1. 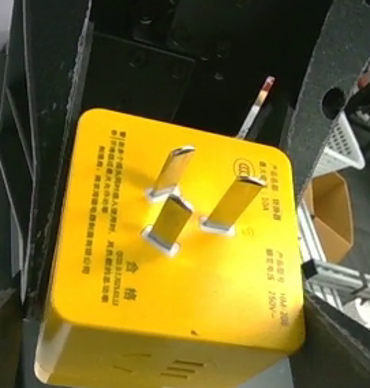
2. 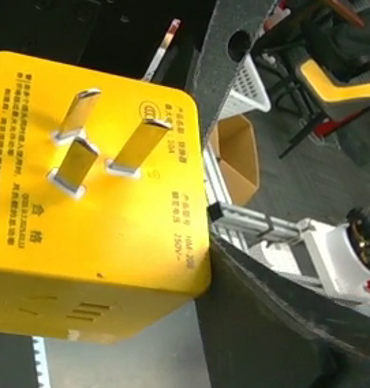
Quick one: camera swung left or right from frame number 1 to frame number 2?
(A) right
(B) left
A
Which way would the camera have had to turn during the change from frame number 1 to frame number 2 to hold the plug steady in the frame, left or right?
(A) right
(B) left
B
